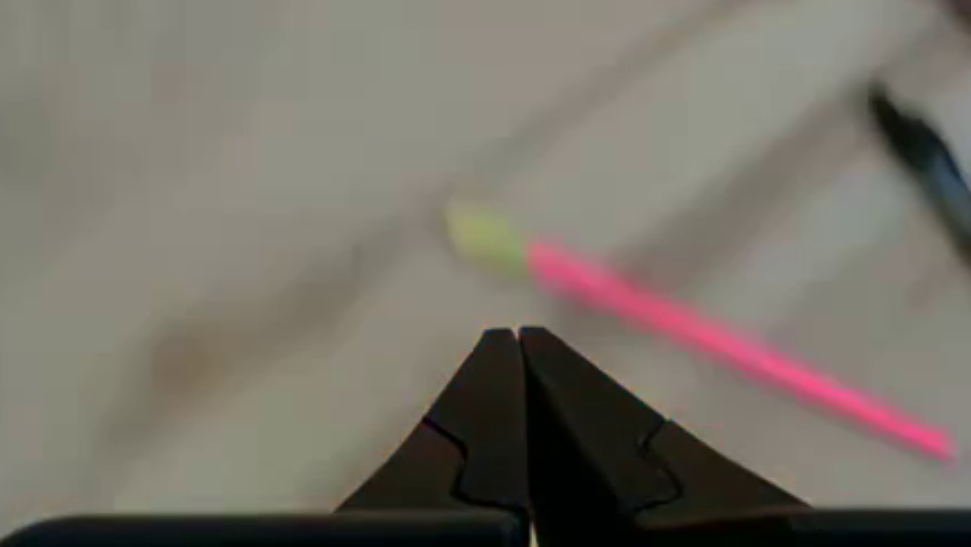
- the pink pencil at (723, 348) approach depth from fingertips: 10.2 cm.
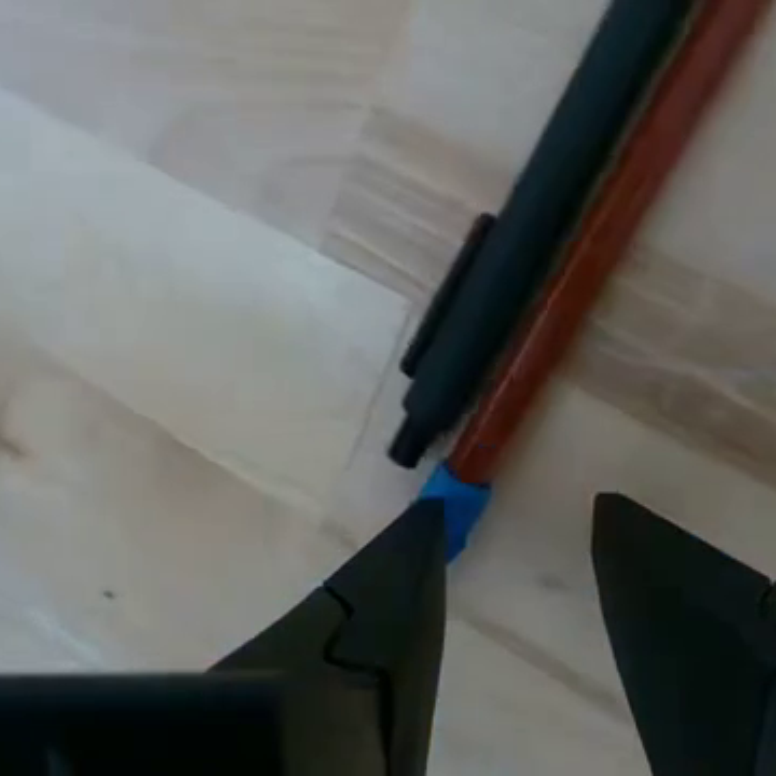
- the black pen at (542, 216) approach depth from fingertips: 0.6 cm.
